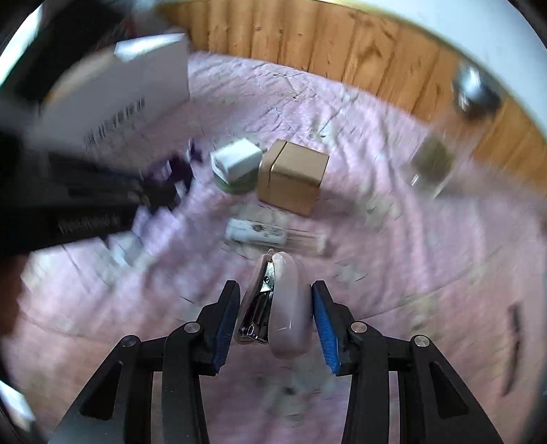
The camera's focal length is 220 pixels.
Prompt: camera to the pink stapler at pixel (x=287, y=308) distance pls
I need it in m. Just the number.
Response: 0.087

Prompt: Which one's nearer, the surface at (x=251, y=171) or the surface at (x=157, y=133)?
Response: surface at (x=251, y=171)

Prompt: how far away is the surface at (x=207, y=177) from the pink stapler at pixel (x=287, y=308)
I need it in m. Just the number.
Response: 0.164

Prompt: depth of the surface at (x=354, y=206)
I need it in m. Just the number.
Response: 0.211

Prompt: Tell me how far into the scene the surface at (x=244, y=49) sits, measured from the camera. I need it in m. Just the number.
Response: 0.483

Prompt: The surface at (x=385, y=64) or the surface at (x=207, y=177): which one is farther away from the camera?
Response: surface at (x=385, y=64)

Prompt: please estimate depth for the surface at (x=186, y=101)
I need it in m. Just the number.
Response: 0.294

